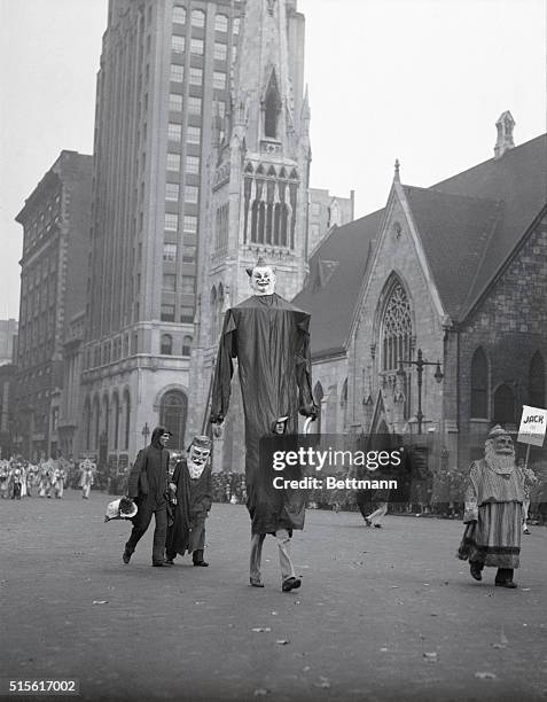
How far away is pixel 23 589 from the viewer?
9.70 meters

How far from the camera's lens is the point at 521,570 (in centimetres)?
1359

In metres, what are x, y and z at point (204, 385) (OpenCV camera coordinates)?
(-4.97, 2.53, 74.62)

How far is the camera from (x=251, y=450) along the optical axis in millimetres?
9414

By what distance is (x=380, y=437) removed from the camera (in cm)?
2795

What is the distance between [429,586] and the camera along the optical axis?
35.8ft

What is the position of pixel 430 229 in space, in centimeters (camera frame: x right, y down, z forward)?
(678, -522, 4459)

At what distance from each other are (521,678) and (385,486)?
13511 mm

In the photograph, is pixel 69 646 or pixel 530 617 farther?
pixel 530 617

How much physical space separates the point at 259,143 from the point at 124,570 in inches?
2533

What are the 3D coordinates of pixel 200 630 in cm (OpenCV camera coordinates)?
(-52, 198, 731)

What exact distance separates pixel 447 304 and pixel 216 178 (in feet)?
123

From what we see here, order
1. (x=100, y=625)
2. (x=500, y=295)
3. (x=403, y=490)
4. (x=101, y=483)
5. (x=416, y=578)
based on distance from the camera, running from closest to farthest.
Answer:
(x=100, y=625), (x=416, y=578), (x=403, y=490), (x=500, y=295), (x=101, y=483)

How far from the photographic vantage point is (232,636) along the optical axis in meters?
7.09

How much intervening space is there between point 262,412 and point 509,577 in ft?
12.6

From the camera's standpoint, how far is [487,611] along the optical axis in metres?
8.89

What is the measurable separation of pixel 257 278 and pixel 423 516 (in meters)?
22.8

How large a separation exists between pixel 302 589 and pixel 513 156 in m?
43.5

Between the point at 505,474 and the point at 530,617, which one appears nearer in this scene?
the point at 530,617

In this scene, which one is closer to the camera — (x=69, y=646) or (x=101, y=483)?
(x=69, y=646)

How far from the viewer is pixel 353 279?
61062mm

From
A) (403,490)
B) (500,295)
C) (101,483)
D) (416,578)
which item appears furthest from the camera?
(101,483)

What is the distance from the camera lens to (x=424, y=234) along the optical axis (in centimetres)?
4422
